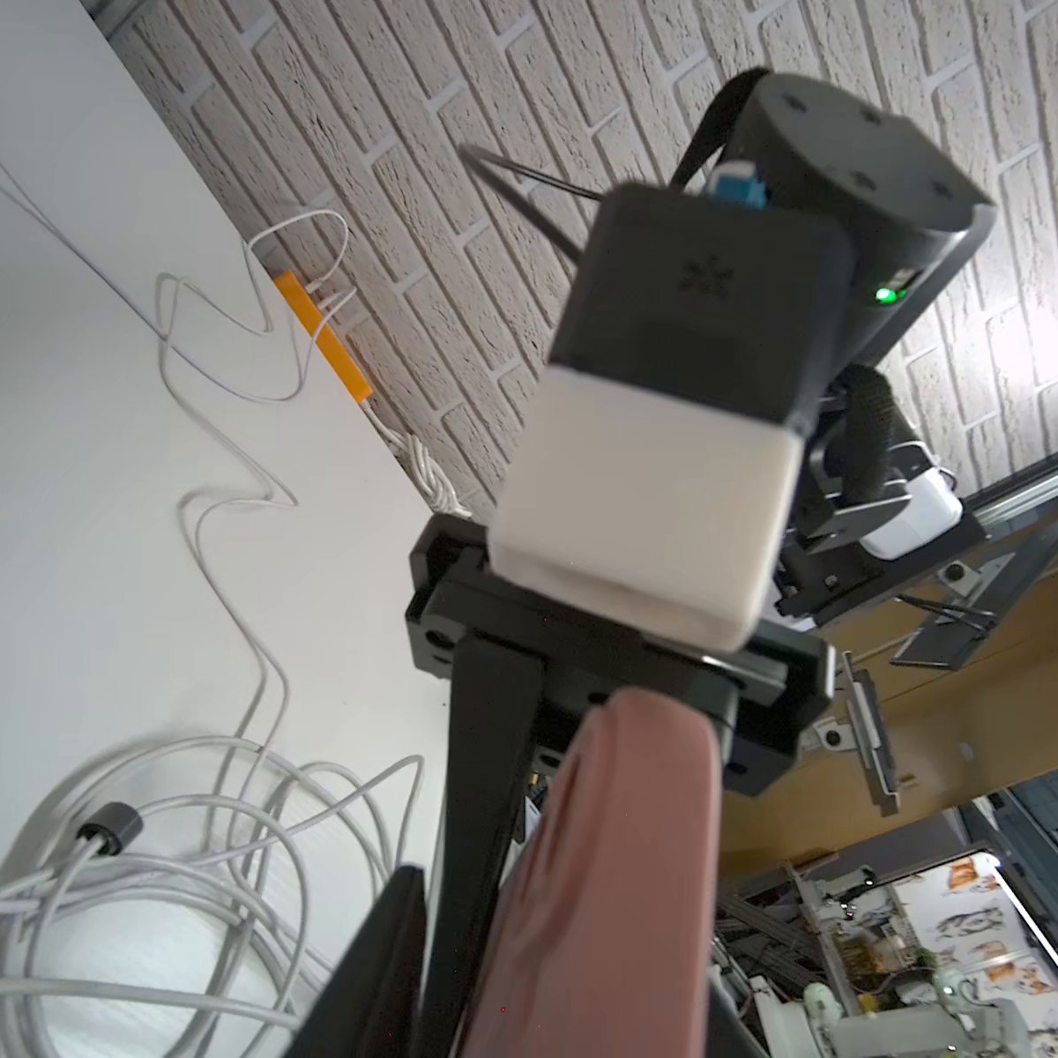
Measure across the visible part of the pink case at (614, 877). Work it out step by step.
Actual size ≈ 2.1 cm
Edges: (516, 870), (714, 885)
Apparent size = √((714 - 516)² + (885 - 870)²) = 199 px
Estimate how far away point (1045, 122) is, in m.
0.616
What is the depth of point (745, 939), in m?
2.109
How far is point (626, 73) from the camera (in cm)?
61.0
